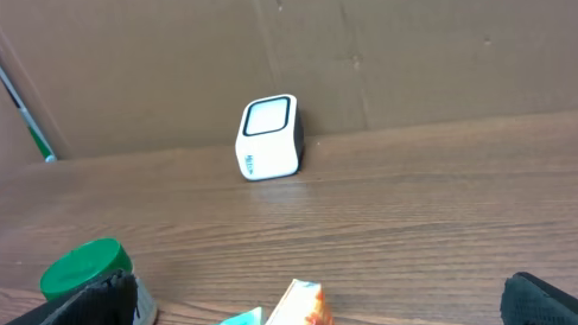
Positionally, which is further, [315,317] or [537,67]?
[537,67]

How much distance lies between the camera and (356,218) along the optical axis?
438 millimetres

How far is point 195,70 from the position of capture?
73.2 cm

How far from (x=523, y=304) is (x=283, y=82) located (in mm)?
620

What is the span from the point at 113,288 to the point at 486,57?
57.5 centimetres

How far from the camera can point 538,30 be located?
0.487 meters

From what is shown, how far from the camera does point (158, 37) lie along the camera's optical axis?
2.385 feet

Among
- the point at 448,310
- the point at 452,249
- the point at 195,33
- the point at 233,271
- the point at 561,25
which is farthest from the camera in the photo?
the point at 195,33

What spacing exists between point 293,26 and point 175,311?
446 mm

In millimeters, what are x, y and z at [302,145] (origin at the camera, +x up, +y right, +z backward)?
(28, 22, -613)

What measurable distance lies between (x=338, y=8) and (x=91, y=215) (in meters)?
0.508

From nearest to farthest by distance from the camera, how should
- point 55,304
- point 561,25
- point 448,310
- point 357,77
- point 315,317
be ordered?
point 55,304 < point 315,317 < point 448,310 < point 561,25 < point 357,77

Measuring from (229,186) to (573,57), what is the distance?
0.524 m

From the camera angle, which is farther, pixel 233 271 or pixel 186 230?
pixel 186 230

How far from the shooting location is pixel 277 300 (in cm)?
36.1

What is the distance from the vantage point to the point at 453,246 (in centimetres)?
35.6

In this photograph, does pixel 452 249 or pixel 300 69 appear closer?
pixel 452 249

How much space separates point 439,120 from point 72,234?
1.935 ft

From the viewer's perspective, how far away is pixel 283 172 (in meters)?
0.574

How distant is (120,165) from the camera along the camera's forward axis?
0.839 metres

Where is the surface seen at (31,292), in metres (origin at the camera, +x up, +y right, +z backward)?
(-0.154, -0.305, -0.489)

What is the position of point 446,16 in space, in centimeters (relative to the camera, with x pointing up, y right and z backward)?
(20.8, 22.4, -52.1)

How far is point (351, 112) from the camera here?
2.147ft
